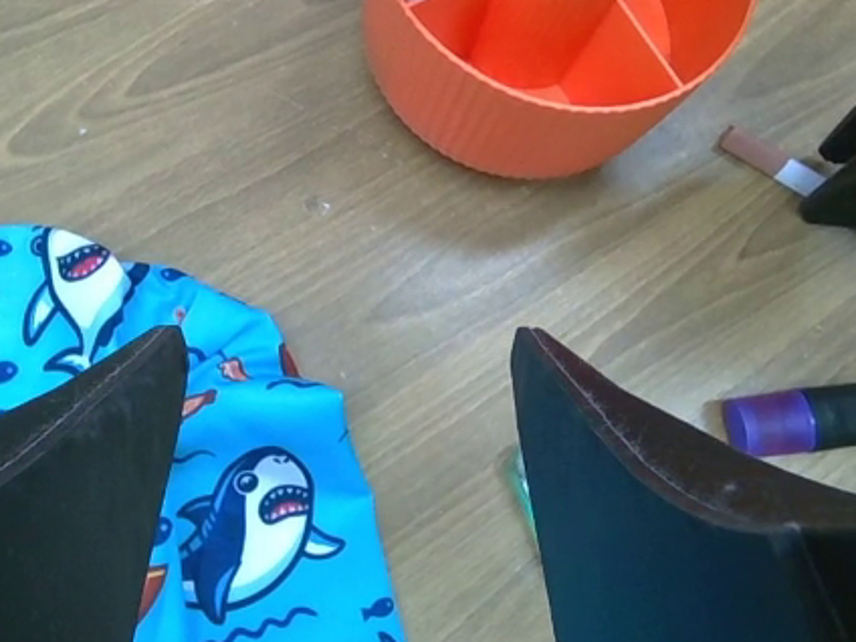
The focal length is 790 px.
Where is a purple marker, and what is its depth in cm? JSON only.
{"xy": [840, 416], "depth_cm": 33.8}
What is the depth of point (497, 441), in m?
0.336
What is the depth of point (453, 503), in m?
0.327
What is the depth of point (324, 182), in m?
0.358
